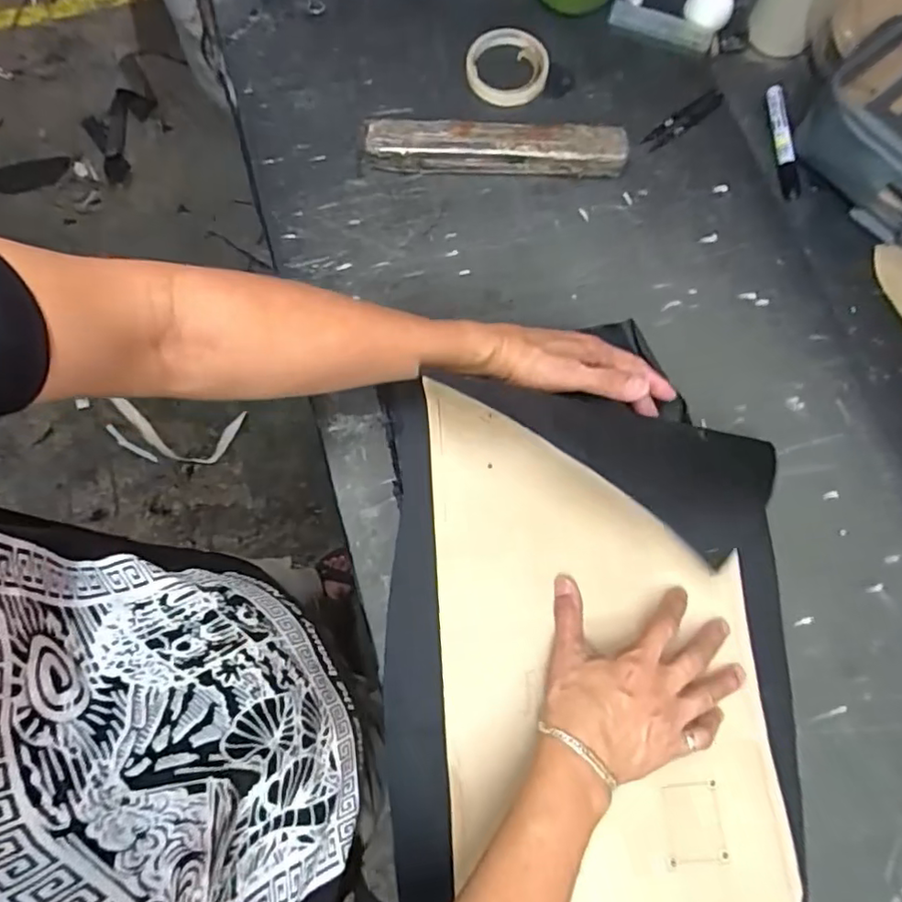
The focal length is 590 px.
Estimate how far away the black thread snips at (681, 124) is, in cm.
61.5
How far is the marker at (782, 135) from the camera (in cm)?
62.9
